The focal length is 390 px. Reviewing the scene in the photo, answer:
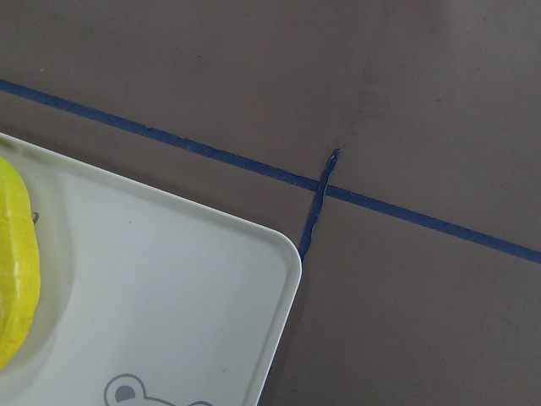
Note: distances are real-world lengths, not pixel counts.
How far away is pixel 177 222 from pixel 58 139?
5.16 inches

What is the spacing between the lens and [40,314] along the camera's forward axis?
1.110ft

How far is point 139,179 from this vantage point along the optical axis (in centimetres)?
35.1

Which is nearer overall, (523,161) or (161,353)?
(161,353)

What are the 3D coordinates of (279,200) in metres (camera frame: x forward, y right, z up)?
(0.352, 0.008, 0.005)

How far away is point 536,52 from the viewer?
36.8cm

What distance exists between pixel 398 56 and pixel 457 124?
0.274ft

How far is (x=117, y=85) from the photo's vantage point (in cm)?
35.8

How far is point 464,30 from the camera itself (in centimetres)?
36.8

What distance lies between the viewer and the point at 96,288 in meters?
0.341

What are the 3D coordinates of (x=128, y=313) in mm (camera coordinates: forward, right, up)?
(339, -122, -93)

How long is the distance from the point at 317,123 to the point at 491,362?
260mm

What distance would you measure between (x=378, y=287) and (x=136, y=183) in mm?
230

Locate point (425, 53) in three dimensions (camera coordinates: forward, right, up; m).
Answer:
(0.365, 0.144, 0.141)

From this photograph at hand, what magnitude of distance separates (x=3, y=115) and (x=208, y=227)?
212 millimetres

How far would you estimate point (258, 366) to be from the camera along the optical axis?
0.334 metres

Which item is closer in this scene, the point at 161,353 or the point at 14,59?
the point at 161,353

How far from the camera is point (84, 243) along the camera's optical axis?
344 mm

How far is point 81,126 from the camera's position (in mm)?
354

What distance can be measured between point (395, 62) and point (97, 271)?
0.328m
